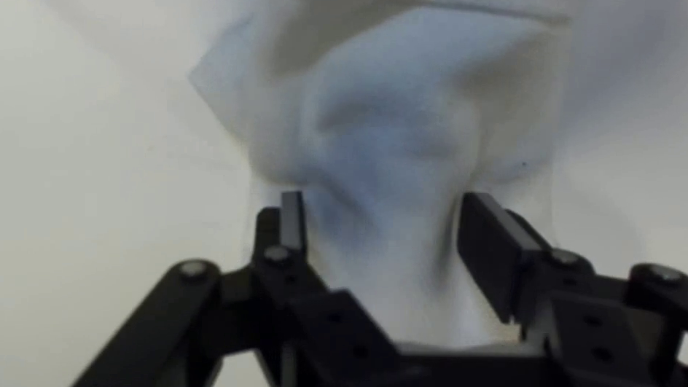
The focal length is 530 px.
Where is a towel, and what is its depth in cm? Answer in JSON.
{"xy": [379, 84], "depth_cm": 15.7}
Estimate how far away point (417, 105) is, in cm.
15.7
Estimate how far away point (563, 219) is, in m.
0.21
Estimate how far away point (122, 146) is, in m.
0.20
